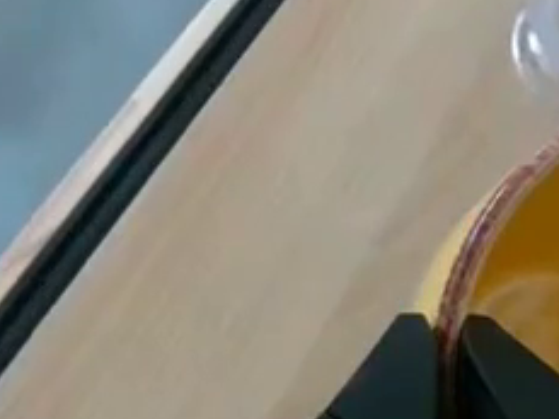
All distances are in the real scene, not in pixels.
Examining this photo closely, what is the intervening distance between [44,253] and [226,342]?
99 millimetres

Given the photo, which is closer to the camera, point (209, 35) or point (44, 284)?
point (44, 284)

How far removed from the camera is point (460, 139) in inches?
15.93

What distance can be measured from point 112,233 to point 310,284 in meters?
0.099

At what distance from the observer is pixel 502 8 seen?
0.436 meters

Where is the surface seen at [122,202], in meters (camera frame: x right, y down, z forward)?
(-0.076, -0.004, 0.403)

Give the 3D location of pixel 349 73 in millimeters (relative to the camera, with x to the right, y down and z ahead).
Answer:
(39, -73, 423)

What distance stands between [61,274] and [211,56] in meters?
0.142

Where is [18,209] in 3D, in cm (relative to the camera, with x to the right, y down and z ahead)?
(-42.6, 0.0, 136.7)

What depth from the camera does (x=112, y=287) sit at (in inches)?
15.01

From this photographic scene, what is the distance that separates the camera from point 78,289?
1.254ft

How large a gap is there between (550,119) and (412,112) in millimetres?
76

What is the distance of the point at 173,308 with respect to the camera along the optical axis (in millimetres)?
375

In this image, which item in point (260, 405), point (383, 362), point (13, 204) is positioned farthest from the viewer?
point (13, 204)

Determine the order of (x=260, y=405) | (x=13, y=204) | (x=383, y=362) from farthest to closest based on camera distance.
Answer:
(x=13, y=204) > (x=260, y=405) > (x=383, y=362)

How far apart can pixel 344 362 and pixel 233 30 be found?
198 mm

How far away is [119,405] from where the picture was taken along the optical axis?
1.173 feet

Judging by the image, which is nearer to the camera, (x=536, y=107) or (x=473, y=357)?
(x=473, y=357)

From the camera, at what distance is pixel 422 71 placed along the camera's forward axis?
42.1 cm

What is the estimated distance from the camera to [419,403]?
7.5 centimetres

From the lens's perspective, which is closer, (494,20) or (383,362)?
(383,362)

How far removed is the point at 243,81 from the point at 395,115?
84 mm

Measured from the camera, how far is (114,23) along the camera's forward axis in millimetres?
1513
